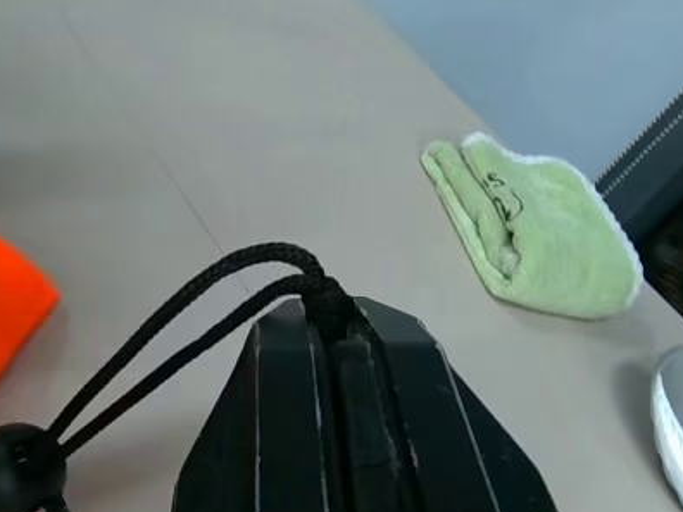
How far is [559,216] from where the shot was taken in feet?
1.598

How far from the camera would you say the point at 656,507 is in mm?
391

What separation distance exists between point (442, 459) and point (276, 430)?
0.016 metres

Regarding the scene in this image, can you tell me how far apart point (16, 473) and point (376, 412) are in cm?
8.5

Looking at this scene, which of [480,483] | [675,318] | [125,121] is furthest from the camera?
[675,318]

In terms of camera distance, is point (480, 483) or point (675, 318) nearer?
point (480, 483)

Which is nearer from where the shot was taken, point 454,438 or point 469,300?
point 454,438

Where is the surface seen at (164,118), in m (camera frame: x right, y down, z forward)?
(-0.110, -0.086, 0.412)

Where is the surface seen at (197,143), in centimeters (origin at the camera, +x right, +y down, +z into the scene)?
(-8.9, -6.9, 41.0)

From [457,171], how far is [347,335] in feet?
1.423

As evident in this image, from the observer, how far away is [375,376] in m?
0.075

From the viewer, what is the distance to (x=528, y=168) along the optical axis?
524 millimetres

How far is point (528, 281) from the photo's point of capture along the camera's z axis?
1.440 feet

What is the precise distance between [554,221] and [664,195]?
1.175ft

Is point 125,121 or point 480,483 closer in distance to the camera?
point 480,483

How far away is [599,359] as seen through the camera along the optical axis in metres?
0.471

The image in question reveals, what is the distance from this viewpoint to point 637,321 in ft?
1.752

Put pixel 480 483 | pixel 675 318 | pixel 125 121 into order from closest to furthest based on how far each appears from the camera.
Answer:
1. pixel 480 483
2. pixel 125 121
3. pixel 675 318

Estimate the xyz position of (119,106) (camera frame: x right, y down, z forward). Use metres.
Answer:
(-0.134, -0.091, 0.398)

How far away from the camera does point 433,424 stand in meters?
0.068

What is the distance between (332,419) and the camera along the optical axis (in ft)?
0.229

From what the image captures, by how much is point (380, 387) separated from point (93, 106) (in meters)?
0.360

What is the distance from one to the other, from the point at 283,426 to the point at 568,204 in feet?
1.550
